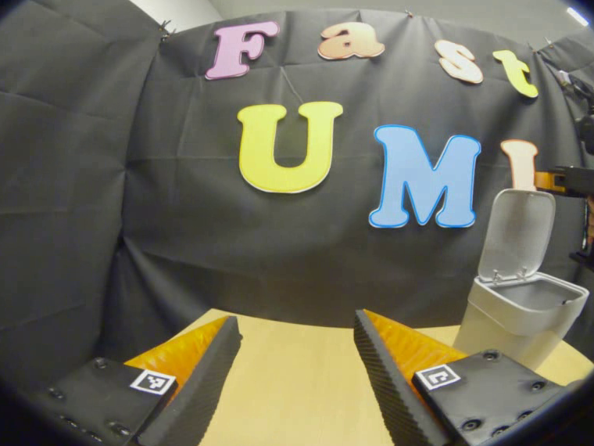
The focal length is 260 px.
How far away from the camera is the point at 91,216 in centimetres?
74.4

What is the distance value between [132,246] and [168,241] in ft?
0.687

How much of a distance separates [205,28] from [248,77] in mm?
535

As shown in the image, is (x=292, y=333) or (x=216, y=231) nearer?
(x=292, y=333)

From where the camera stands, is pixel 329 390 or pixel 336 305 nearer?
pixel 329 390

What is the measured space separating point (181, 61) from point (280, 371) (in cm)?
139.3

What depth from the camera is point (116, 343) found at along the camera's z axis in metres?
0.828

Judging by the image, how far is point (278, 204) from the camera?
0.794 metres

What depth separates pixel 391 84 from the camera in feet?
2.405

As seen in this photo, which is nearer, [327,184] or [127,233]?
[327,184]

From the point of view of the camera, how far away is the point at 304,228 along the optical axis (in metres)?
0.786

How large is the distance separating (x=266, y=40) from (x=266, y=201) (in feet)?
2.610

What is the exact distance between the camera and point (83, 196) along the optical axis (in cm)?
70.1

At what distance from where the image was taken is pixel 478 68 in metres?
0.673

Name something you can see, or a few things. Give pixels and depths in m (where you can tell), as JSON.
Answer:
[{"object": "wooden table", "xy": [300, 386], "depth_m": 0.468}, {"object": "grey desktop bin", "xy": [514, 317]}]

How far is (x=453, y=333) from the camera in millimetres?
646

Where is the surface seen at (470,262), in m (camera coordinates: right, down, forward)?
(0.606, 0.169, 0.713)

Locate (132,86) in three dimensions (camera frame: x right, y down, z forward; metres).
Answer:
(-0.774, -0.709, 0.814)
